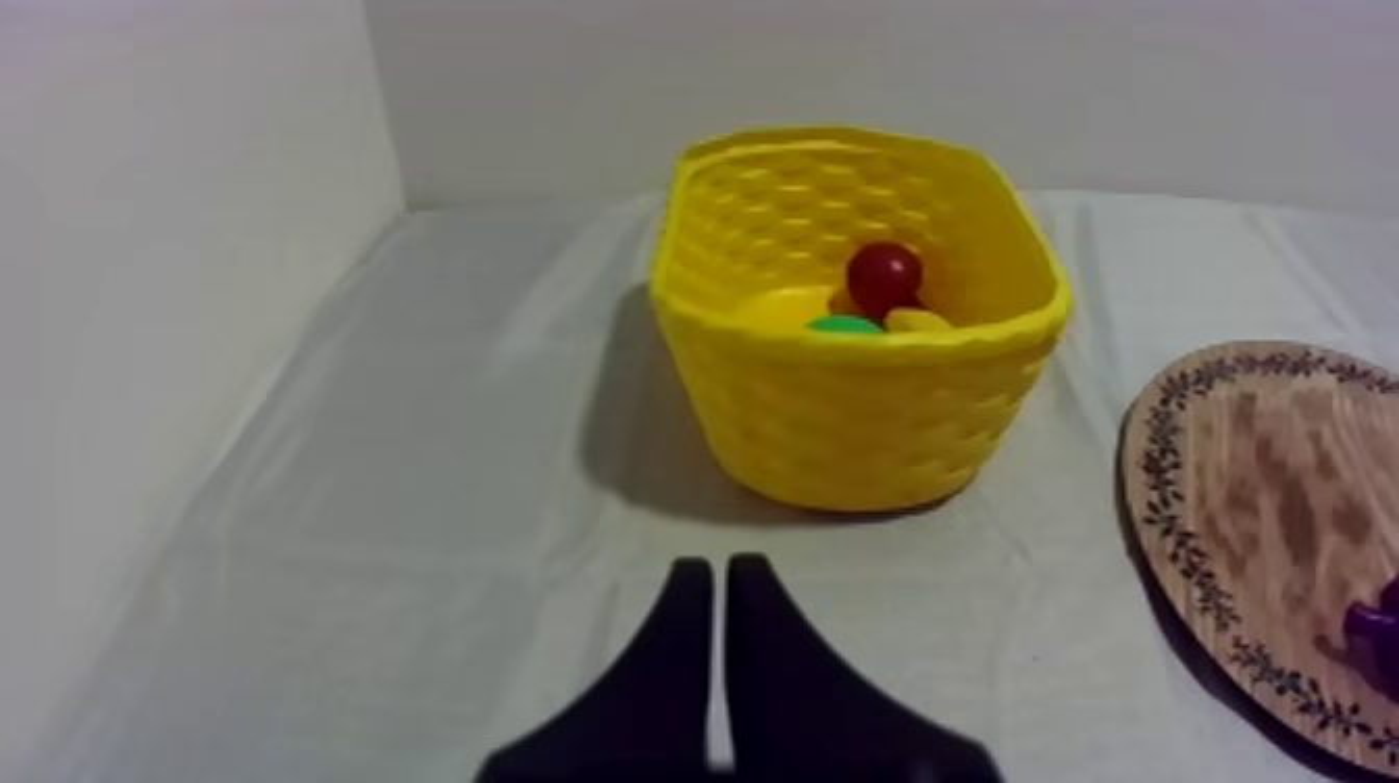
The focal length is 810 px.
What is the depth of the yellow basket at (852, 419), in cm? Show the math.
Physical size ≈ 16.5 cm
Edge pixels: (658, 319), (1064, 319)
Size in pixels = 1064 - 658 = 406 px
Depth = focal length * physical size / size in pixels = 810 * 16.5 / 406 = 32.9 cm
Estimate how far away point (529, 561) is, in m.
0.371
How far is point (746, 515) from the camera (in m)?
0.379
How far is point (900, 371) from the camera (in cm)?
29.8
